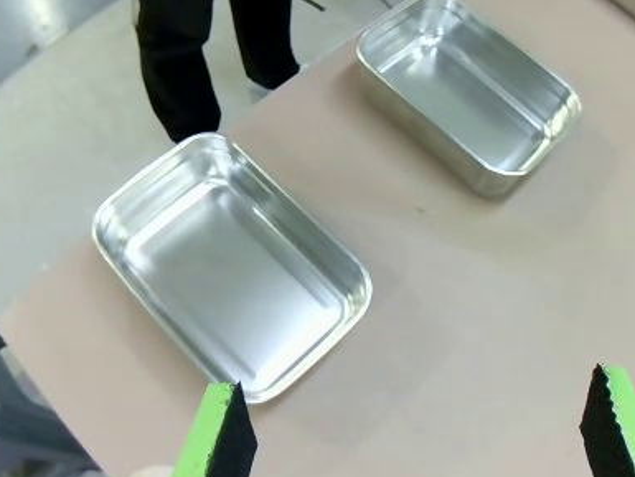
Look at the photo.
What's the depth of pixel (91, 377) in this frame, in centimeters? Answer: 41
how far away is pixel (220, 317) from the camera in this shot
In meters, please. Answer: 0.43
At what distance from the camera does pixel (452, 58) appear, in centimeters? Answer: 54
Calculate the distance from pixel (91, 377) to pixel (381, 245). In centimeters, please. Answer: 25
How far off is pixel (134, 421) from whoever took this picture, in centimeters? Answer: 40
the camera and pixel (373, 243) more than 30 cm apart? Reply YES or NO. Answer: YES
